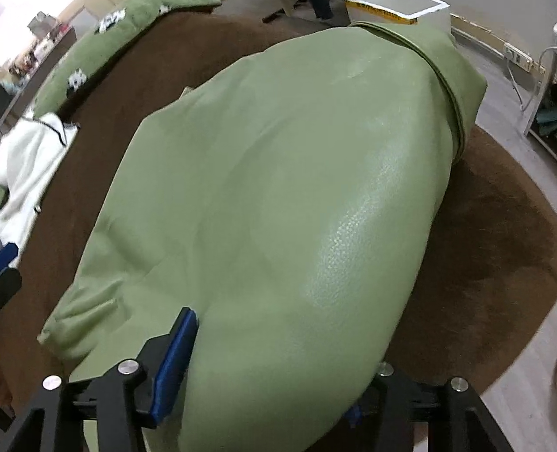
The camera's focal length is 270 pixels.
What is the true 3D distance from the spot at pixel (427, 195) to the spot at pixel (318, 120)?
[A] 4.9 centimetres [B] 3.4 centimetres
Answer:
A
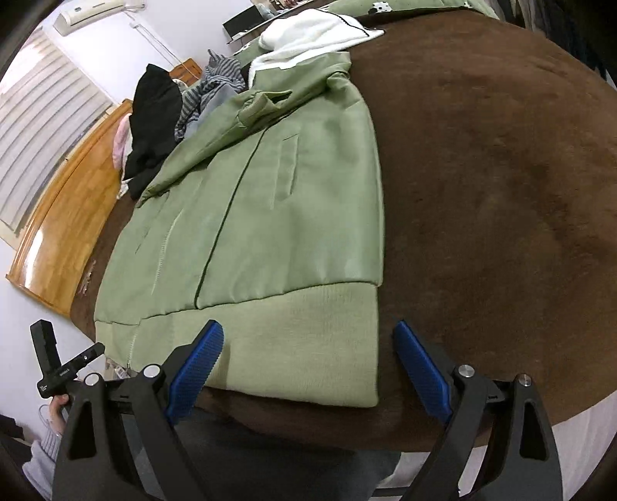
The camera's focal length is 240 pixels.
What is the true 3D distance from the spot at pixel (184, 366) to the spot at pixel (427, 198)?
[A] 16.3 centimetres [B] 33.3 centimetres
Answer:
A
